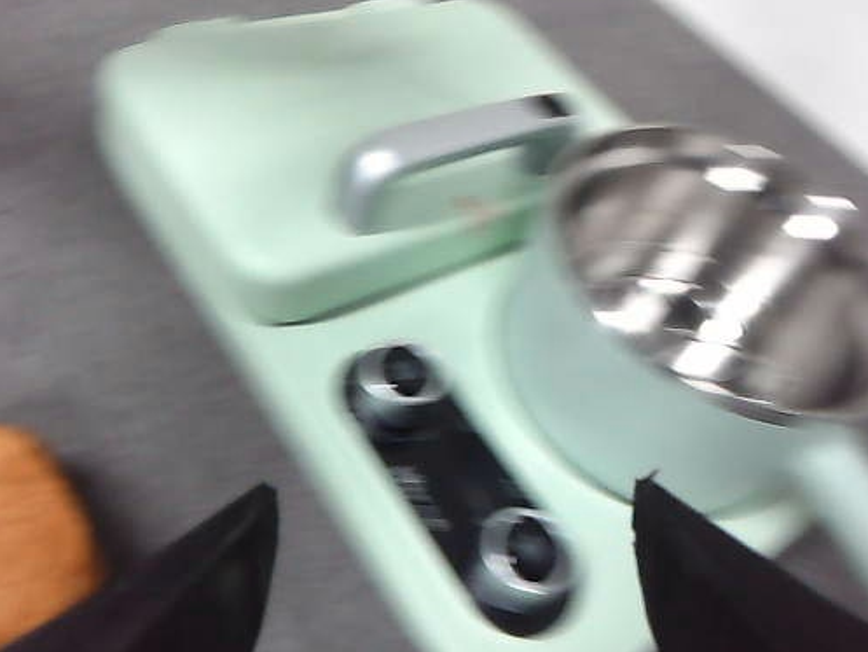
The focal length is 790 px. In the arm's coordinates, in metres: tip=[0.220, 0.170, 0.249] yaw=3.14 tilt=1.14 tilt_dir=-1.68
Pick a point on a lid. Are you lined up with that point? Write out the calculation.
Lid: at (252, 119)
Going straight down, the gripper lands: below the image
Gap right in the image ~ -0.069 m
Gap up in the image ~ 0.260 m
Image right, in the arm's axes = (cos(yaw), sin(yaw)) = (cos(3.14), sin(3.14)) = (-1.000, 0.002)
Image up, in the arm's axes = (-sin(yaw), cos(yaw)) = (-0.002, -1.000)
Move = gap right * image right + gap up * image up = -0.069 * (-1.000, 0.002) + 0.260 * (-0.002, -1.000) = (0.068, -0.260) m
Target = tip + move = (0.220, 0.170) + (0.068, -0.260) = (0.288, -0.090) m
Distance to move = sqrt(0.068**2 + (-0.260)**2) = 0.269 m
Lined up (within 0.02 m)? 0.269 >= 0.02, so no
